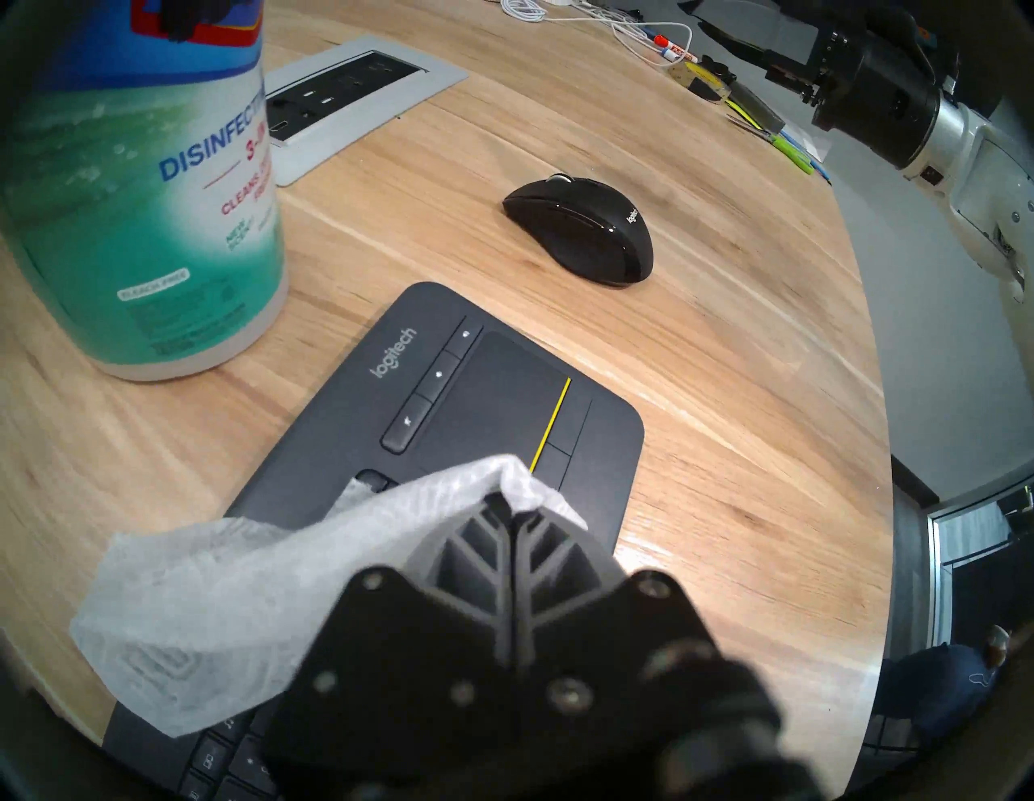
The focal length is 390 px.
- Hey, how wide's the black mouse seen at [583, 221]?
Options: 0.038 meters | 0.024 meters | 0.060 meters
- 0.060 meters
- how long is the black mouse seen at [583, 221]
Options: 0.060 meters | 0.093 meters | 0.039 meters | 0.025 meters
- 0.093 meters
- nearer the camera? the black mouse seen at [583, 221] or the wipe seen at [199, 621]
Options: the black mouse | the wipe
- the wipe
